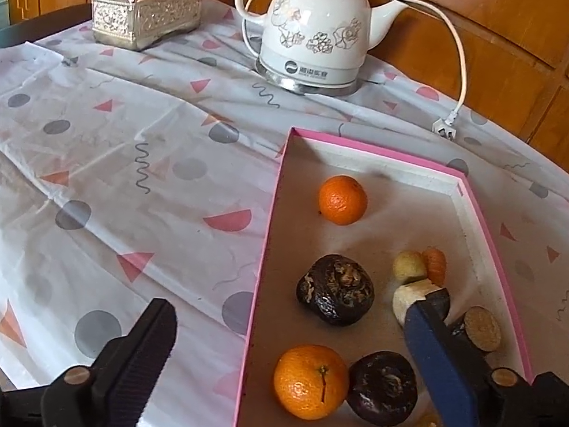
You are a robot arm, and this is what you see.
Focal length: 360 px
Subtracting the camera distance of the white kettle from that of the smaller orange at (342, 196), is the result negative or positive? Answer: Negative.
If you stood in front of the camera, facing it, which way, right or left, would you turn your head to look straight at the silver tissue box at (136, 11)? Answer: Right.
Placing ten identical items end to end, which would make the longer row: ten of the silver tissue box at (136, 11) or the smaller orange at (342, 196)? Answer: The silver tissue box.
Suppose you skip the smaller orange at (342, 196) except when it is nearer the camera than the white kettle. Do you skip the smaller orange at (342, 196)? Answer: No.
If claim one is that the silver tissue box at (136, 11) is narrower than the smaller orange at (342, 196) and claim two is that the silver tissue box at (136, 11) is wider than the smaller orange at (342, 196), which is accurate, claim two or claim one? Answer: Claim two.
